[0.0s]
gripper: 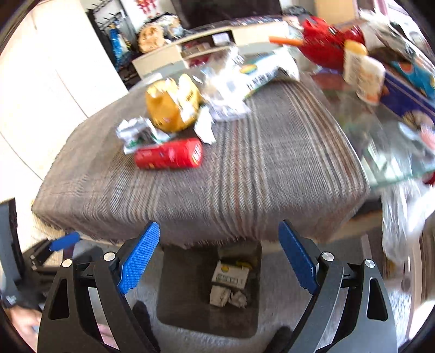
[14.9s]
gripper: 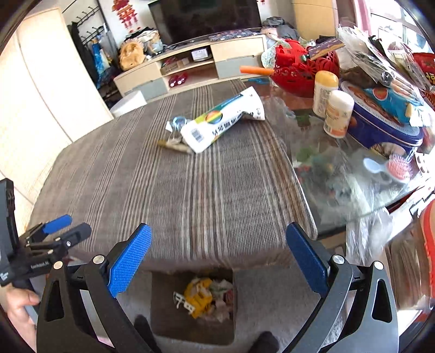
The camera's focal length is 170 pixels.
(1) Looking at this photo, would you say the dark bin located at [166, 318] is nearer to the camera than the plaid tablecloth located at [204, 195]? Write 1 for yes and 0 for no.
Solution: 0
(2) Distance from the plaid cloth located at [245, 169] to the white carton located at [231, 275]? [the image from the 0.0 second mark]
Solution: The distance of the white carton located at [231, 275] from the plaid cloth located at [245, 169] is about 0.380 m.
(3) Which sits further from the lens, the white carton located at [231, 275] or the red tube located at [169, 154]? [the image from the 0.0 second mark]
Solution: Measured from the camera, the farther of the red tube located at [169, 154] and the white carton located at [231, 275] is the white carton.
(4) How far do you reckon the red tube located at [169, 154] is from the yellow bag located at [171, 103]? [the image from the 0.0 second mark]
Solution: Measured in 3D, the distance from the red tube located at [169, 154] to the yellow bag located at [171, 103] is 0.059 m.
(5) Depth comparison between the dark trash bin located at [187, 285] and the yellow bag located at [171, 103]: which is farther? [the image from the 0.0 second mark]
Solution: As for the dark trash bin located at [187, 285] and the yellow bag located at [171, 103], the farther away is the dark trash bin.
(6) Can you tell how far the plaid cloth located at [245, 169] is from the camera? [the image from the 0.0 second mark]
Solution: The distance from the camera to the plaid cloth located at [245, 169] comes out to 0.175 m.
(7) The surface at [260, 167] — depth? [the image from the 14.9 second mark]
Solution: The surface at [260, 167] has a depth from the camera of 0.251 m.
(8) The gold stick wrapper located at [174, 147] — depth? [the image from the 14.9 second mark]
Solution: The depth at the gold stick wrapper located at [174, 147] is 0.319 m.
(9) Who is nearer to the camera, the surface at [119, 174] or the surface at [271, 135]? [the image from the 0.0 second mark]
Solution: Of the surface at [271, 135] and the surface at [119, 174], the one nearer the lens is the surface at [271, 135].
